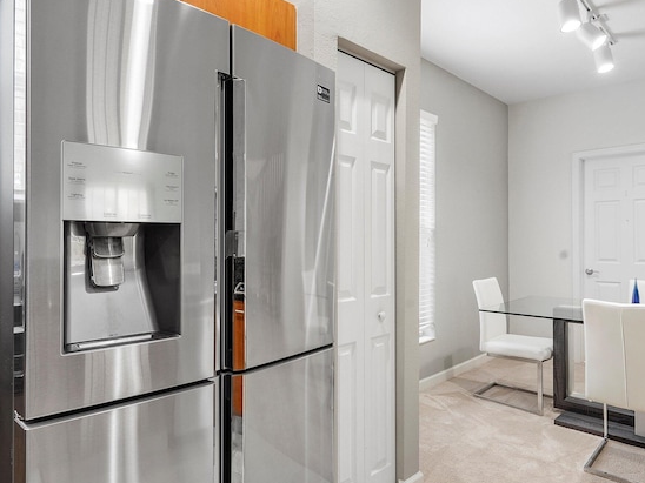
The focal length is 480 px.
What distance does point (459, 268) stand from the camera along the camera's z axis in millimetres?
4375

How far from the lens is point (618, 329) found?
242 cm

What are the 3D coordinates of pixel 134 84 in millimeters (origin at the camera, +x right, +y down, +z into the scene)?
(-408, -344, 1058)

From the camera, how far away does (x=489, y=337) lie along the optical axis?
377cm

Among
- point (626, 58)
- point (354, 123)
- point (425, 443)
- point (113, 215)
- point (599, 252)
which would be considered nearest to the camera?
point (113, 215)

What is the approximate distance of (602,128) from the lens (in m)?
4.54

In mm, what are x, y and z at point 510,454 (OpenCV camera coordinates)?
(1086, 1232, 2750)

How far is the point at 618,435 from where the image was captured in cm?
290

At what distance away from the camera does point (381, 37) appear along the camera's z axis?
2.05m

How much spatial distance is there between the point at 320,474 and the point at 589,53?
3772 mm

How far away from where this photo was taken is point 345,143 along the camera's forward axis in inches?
77.1

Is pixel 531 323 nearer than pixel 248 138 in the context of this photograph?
No

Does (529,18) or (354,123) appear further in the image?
(529,18)

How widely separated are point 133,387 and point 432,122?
348 cm

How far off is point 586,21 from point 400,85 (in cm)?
178

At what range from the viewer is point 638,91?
4.32 m

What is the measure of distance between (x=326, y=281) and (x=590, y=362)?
183cm

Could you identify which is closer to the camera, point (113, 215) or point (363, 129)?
point (113, 215)

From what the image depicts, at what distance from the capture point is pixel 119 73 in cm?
104

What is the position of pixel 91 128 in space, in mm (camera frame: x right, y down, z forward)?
(-473, -232, 999)

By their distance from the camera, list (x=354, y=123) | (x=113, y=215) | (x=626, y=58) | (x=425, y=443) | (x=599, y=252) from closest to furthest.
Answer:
(x=113, y=215), (x=354, y=123), (x=425, y=443), (x=626, y=58), (x=599, y=252)

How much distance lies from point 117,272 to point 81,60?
1.47 feet

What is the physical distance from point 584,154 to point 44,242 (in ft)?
16.2
